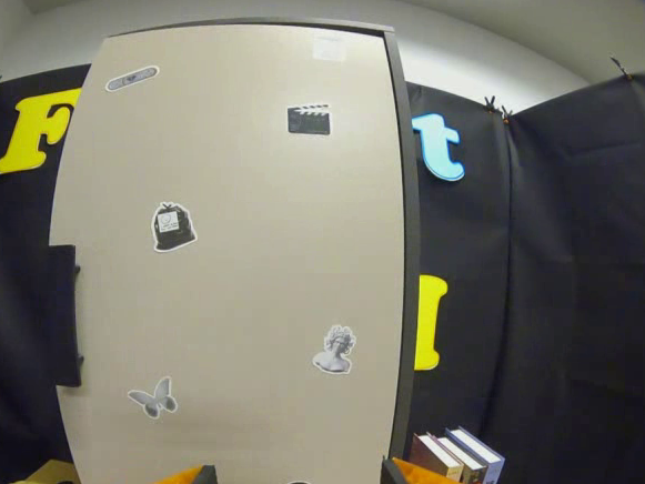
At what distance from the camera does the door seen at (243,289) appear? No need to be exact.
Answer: 11 in
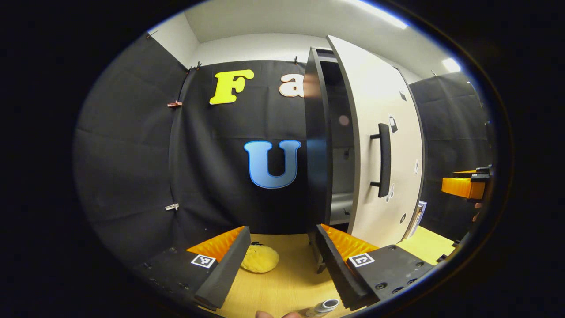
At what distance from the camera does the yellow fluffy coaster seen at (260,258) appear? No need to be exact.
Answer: 17 in
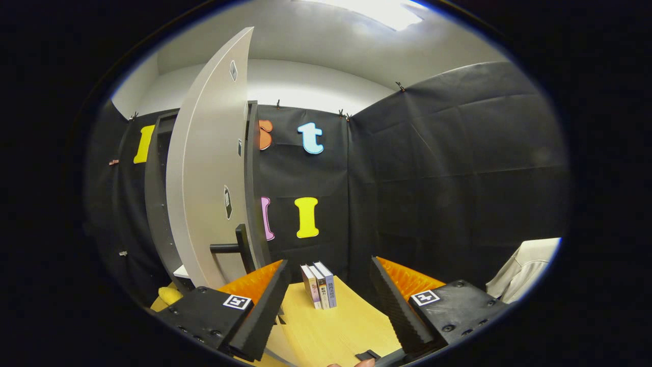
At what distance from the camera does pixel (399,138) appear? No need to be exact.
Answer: 31 in
